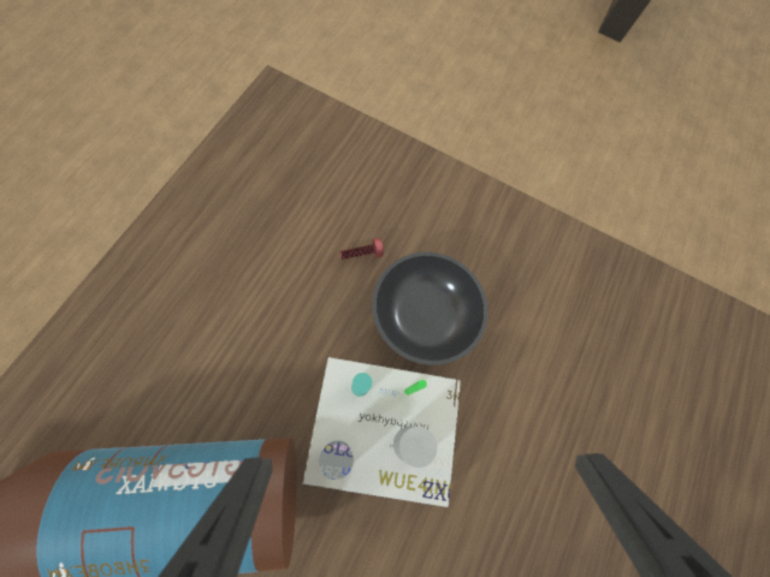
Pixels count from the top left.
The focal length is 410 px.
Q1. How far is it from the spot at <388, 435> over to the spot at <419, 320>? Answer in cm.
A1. ~9.2 centimetres

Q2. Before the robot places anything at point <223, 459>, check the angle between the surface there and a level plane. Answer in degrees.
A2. ~48 deg

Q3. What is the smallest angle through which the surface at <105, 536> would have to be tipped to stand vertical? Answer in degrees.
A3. ~81 deg

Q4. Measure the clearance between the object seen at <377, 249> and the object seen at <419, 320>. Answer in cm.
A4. ~1.8 centimetres

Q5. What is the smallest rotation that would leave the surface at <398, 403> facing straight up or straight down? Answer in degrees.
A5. ~0 deg

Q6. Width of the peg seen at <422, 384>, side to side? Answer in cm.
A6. ~0.5 centimetres

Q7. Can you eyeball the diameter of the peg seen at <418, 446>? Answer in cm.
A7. ~2.1 centimetres

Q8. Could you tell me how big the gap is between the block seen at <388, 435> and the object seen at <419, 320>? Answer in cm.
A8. ~0.8 centimetres

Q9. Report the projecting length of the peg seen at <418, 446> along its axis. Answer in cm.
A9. ~2.9 centimetres

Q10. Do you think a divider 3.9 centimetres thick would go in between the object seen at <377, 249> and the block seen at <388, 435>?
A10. yes

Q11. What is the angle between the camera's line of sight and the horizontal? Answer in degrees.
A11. ~71 deg

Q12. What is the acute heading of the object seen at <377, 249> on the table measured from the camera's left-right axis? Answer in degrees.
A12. ~15 deg

